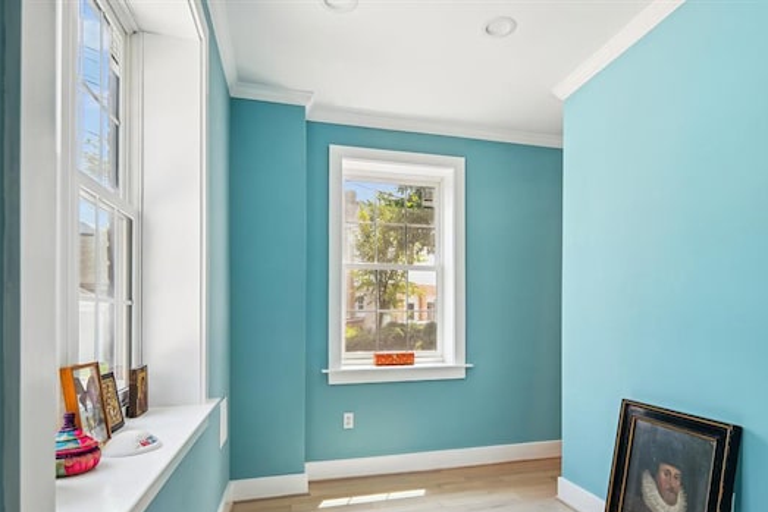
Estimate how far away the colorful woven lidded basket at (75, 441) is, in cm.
115.3
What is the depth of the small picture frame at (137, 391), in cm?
171.8
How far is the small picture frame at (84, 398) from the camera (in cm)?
131.7
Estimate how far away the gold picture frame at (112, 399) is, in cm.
146.8
